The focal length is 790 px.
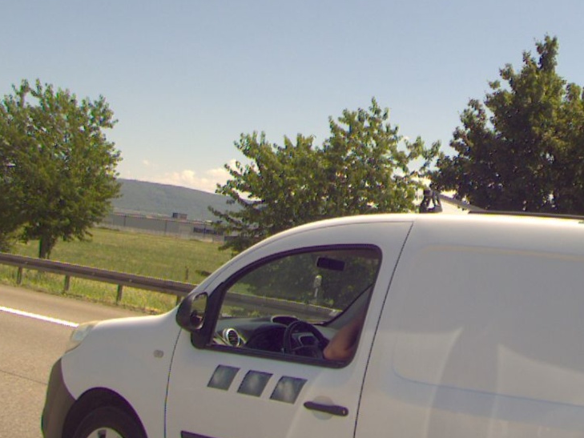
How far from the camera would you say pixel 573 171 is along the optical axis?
17244mm

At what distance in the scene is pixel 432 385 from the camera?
351 cm

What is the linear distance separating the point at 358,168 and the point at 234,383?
16.7 meters

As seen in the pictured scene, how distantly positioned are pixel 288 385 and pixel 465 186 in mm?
16968

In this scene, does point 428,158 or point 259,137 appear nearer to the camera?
point 428,158

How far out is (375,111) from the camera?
67.1 feet

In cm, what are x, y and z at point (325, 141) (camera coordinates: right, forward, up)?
(97, 2160, 201)

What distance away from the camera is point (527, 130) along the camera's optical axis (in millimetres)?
18752

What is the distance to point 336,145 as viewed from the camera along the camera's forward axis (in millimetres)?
20887

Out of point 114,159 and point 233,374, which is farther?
point 114,159

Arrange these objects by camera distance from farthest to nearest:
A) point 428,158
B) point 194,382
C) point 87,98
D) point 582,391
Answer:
point 87,98
point 428,158
point 194,382
point 582,391

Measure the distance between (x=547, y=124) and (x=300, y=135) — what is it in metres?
7.63

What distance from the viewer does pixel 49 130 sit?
29.8m

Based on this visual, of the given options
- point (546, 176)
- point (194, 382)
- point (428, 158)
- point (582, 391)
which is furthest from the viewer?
point (428, 158)

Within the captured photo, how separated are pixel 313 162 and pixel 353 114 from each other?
1832 mm

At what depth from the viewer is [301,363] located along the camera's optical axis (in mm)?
3493

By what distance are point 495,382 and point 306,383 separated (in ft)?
2.74

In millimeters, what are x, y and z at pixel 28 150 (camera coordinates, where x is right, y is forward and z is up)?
(-9407, 30195, 2347)

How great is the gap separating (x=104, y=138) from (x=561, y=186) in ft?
67.3

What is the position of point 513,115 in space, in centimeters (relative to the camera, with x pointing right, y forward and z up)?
(535, 1864, 239)

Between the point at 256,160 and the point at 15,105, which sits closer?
the point at 256,160

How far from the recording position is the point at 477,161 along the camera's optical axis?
1945 cm

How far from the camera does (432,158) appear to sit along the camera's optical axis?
809 inches
